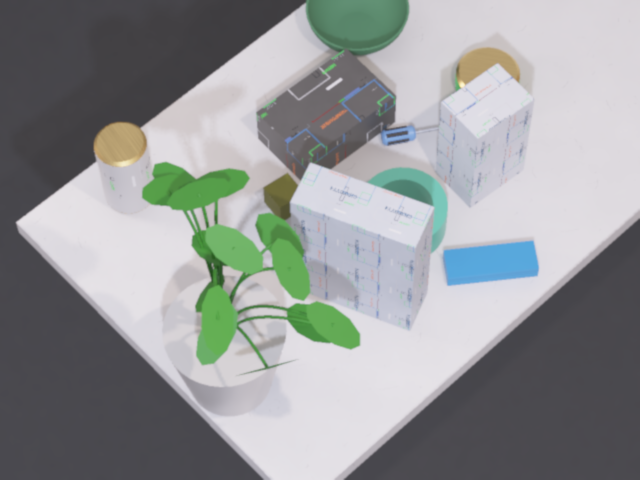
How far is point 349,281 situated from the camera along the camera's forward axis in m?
2.235

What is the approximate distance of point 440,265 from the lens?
2326 mm

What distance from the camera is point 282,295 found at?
2308mm

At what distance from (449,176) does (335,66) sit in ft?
0.687

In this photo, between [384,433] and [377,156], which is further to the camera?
[377,156]

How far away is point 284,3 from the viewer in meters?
3.348

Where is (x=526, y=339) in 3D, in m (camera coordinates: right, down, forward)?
(0.337, 0.162, 3.004)

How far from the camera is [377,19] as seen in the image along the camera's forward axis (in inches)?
98.92

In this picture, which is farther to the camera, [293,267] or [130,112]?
[130,112]

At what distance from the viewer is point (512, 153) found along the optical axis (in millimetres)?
2329

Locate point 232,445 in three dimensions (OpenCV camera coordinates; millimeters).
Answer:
(-106, 249, 2230)

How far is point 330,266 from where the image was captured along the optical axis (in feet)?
7.291

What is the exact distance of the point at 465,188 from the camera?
7.684 feet

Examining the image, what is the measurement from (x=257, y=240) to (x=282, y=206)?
5.7cm

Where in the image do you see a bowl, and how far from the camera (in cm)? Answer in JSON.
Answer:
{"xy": [357, 23], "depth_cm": 251.0}

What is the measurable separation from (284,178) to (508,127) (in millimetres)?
297

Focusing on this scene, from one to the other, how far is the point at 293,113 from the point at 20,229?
383mm

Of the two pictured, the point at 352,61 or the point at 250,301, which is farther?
the point at 352,61

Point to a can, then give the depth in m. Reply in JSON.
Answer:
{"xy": [123, 166], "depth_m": 2.267}
